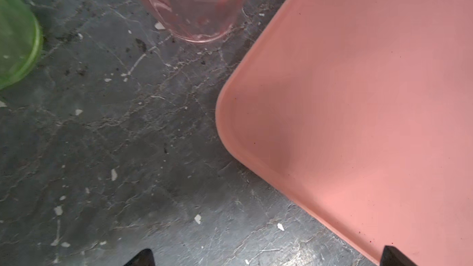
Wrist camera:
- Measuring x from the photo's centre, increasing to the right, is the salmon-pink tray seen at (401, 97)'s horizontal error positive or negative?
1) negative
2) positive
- 2
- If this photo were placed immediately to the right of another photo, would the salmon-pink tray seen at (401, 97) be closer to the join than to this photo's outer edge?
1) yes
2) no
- 2
